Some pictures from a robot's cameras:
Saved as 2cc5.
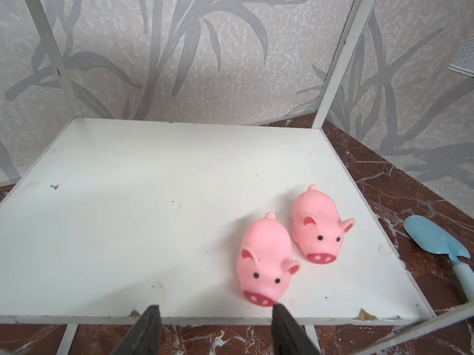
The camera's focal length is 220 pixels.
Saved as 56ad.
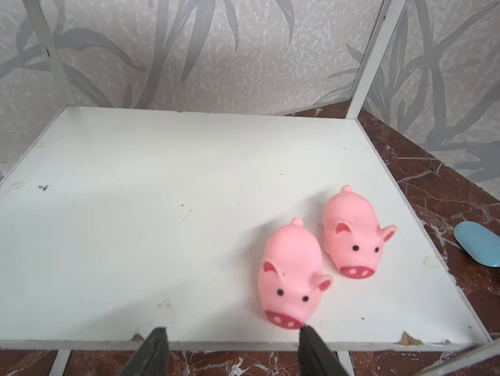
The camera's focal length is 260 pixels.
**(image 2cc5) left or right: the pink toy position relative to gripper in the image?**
right

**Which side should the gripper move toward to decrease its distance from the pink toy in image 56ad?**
right

